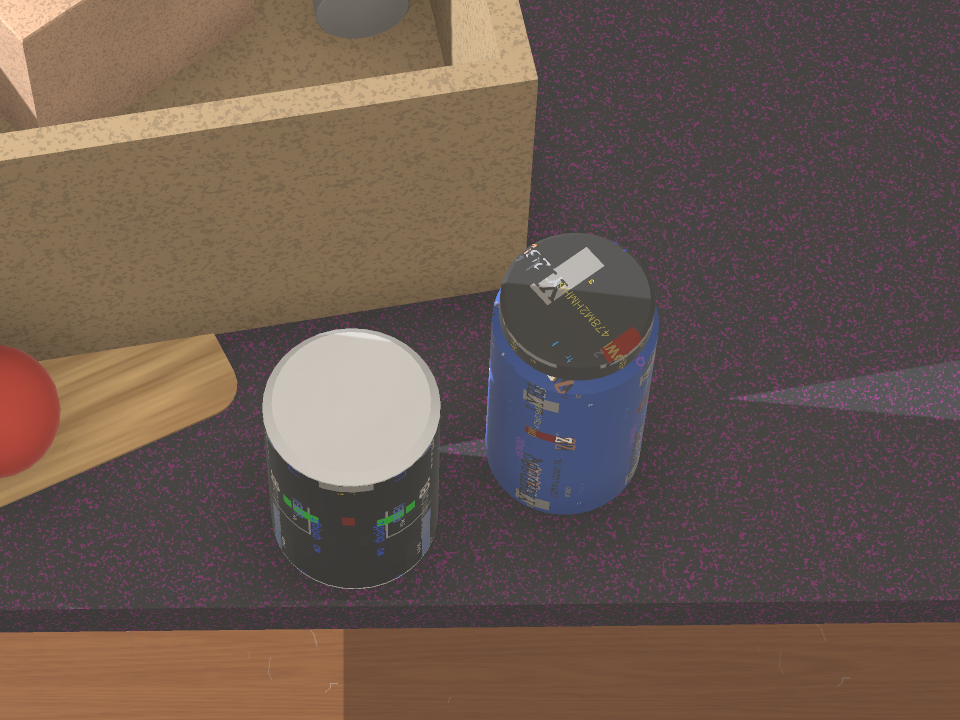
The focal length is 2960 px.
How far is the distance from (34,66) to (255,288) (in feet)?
0.47

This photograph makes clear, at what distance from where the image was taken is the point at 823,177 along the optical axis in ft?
4.64

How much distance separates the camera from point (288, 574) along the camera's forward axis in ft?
4.29

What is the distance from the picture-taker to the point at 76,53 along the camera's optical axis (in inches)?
53.39

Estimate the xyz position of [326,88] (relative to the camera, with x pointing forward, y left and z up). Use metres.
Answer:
(1.229, 0.064, 0.113)

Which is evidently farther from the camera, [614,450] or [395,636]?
[395,636]

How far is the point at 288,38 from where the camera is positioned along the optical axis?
1.44 m

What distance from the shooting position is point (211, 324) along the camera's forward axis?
1.36m

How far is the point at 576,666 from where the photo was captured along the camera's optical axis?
229.0 cm

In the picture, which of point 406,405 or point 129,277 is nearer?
point 406,405

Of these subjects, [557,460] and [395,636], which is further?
[395,636]

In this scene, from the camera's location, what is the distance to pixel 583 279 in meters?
1.22

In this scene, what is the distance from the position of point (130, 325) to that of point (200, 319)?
32mm

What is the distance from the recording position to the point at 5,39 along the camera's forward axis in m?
1.34

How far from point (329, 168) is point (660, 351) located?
0.20 m

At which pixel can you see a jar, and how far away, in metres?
(570, 373), 1.210 metres

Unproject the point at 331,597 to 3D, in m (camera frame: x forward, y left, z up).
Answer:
(1.303, 0.065, -0.105)

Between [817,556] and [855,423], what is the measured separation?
70 millimetres
